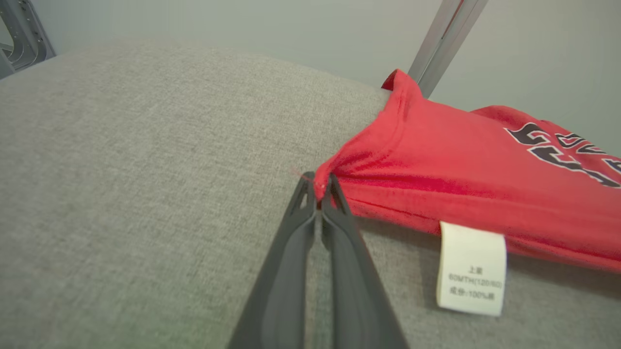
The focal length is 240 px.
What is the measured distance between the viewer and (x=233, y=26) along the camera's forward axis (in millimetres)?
524

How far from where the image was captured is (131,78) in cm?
17.3

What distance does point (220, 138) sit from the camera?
0.141 metres

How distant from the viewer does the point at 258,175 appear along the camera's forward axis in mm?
127

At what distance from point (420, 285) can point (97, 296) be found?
0.125 m

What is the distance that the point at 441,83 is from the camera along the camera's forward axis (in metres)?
0.522

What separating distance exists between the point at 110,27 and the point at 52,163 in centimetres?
69.5

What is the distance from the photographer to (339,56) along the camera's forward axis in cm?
52.7

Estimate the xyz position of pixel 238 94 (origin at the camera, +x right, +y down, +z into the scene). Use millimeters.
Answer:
(-54, -54, 179)

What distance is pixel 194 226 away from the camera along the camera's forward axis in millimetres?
102

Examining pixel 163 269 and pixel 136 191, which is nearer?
pixel 163 269

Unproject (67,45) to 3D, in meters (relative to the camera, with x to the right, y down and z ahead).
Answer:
(-0.685, -0.337, 0.623)

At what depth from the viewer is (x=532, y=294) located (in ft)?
0.347

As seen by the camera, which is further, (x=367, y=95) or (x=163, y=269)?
(x=367, y=95)

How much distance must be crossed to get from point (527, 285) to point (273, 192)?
13.3 cm

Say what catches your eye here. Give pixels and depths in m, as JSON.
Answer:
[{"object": "white care label", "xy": [470, 267], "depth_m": 0.097}]

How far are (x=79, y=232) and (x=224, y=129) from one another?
8.5cm

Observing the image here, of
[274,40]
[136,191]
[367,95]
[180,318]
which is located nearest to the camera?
[180,318]
